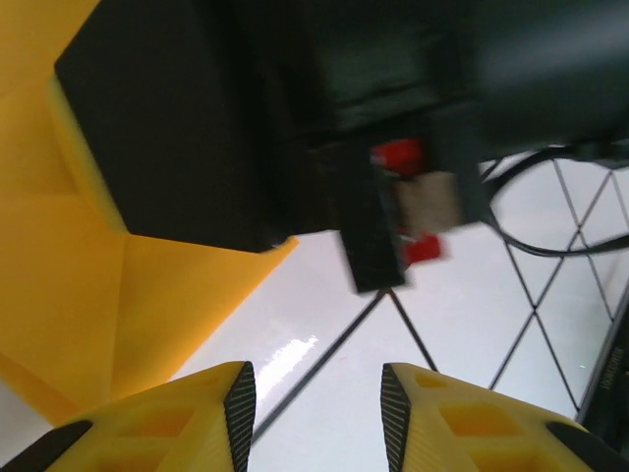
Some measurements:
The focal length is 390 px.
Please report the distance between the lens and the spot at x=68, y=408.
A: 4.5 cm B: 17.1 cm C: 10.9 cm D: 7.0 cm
C
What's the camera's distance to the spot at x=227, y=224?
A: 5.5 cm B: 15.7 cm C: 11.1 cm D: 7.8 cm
D
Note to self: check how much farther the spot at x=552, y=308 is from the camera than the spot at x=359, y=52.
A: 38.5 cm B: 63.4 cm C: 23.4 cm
C
